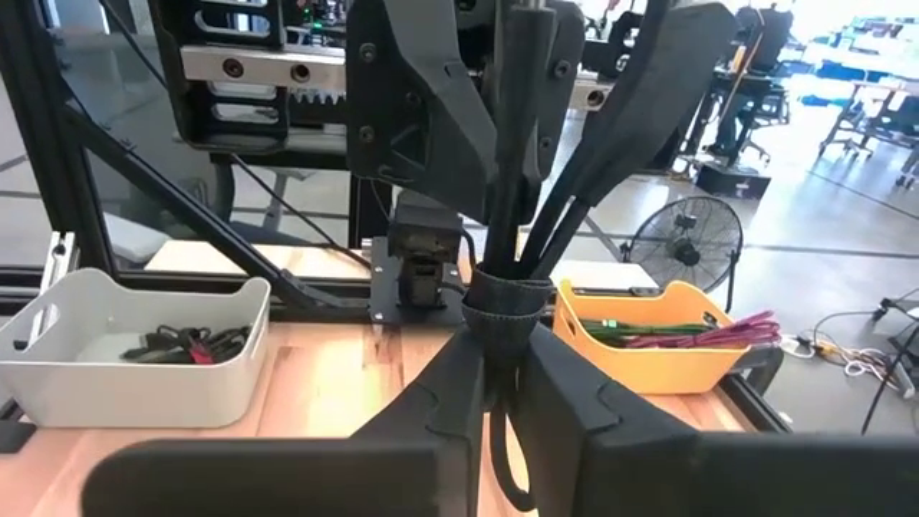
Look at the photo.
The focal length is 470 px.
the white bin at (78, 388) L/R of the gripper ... left
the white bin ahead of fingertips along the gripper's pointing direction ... 21.0 cm
